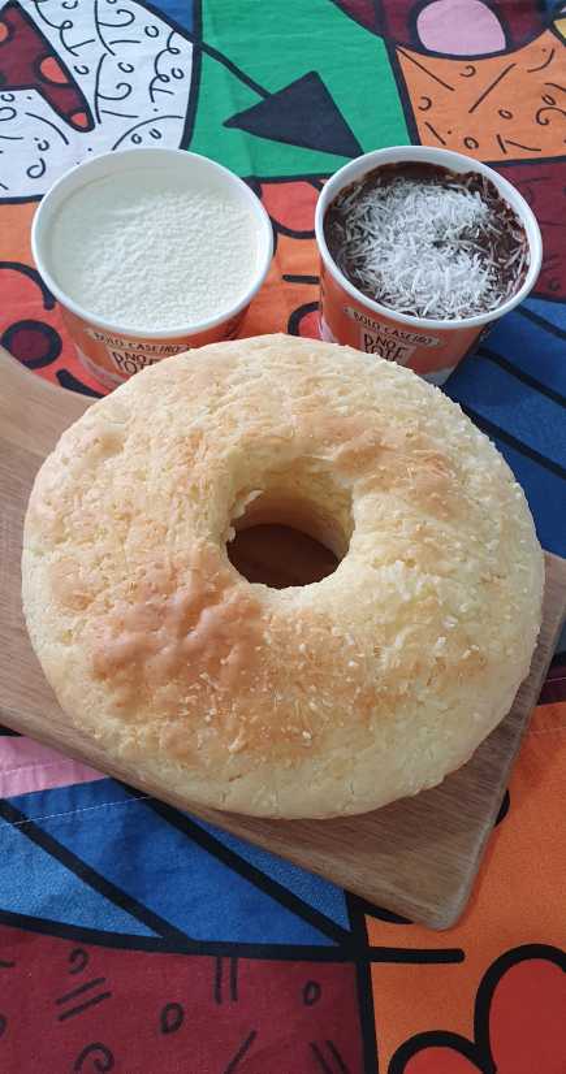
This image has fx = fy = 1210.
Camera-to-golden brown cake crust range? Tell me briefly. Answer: Somewhere near 46.8 centimeters.
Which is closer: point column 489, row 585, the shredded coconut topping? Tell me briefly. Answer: It looks like point column 489, row 585 is nearer.
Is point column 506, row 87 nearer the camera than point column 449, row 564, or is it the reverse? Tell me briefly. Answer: The closer one is point column 449, row 564.
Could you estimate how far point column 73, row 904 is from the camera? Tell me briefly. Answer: Looks like 53.1 centimeters.
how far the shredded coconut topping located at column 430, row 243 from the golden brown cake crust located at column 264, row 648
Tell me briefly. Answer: Roughly 25.1 centimeters in a straight line.
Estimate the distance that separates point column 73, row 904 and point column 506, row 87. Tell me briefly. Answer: The distance is about 56.7 centimeters.
